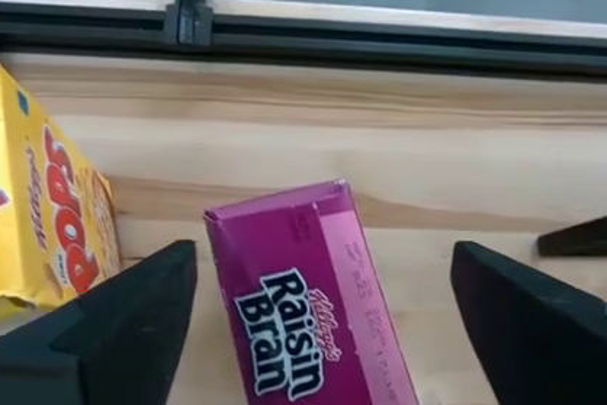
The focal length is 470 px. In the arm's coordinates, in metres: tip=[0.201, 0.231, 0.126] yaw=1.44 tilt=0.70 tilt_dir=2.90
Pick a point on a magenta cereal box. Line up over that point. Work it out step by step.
Magenta cereal box: pixel (314, 302)
Where the gripper would land: (322, 273)
Error right in the picture ≈ -0.002 m
Error up in the picture ≈ -0.007 m
Picture right, in the arm's axes = (cos(yaw), sin(yaw)) = (cos(1.44), sin(1.44)) = (0.130, 0.991)
Picture up, in the arm's axes = (-sin(yaw), cos(yaw)) = (-0.991, 0.130)
Move = error right × picture right + error up × picture up = -0.002 × (0.130, 0.991) + (-0.007) × (-0.991, 0.130) = (0.007, -0.003) m
New position = tip + move = (0.201, 0.231) + (0.007, -0.003) = (0.208, 0.228) m
Length of the move = √(0.007² + (-0.003)²) = 0.008 m
Lined up before moving (within 0.02 m)? 0.008 < 0.02, so yes
